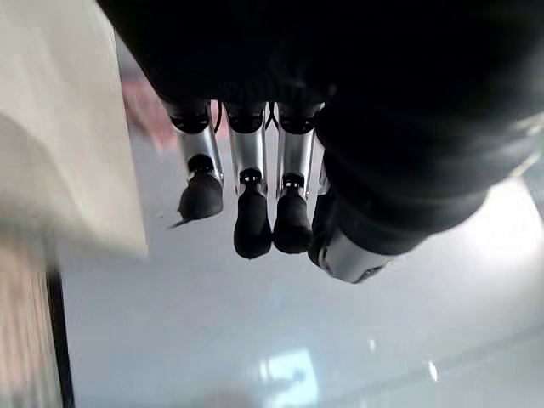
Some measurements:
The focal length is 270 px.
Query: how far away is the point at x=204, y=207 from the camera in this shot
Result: Estimated at 0.128 m.
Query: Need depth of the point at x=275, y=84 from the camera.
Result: About 0.070 m from the camera.
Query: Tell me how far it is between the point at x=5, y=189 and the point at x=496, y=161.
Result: 0.211 m
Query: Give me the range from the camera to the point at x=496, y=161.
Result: 0.062 m or so.
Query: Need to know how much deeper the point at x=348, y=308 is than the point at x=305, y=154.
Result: By about 0.705 m.
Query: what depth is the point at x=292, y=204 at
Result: 0.136 m or so.
